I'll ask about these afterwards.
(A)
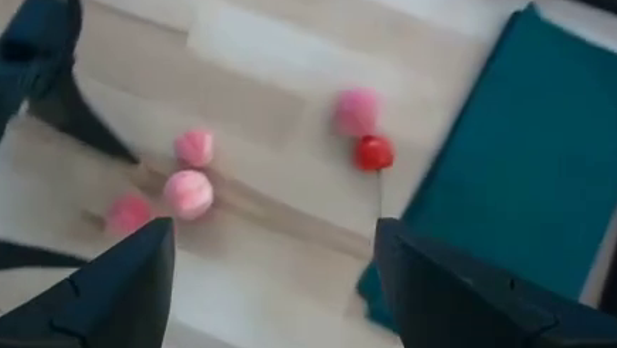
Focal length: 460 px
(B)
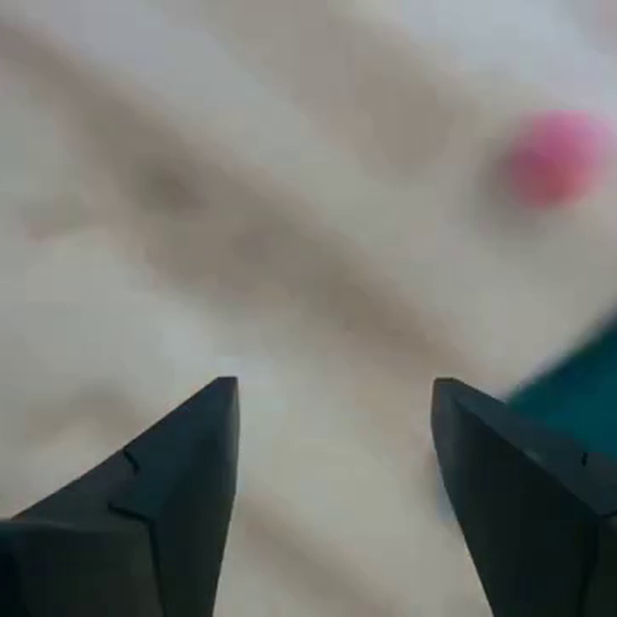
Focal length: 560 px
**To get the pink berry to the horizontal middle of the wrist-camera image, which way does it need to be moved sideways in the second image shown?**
Left.

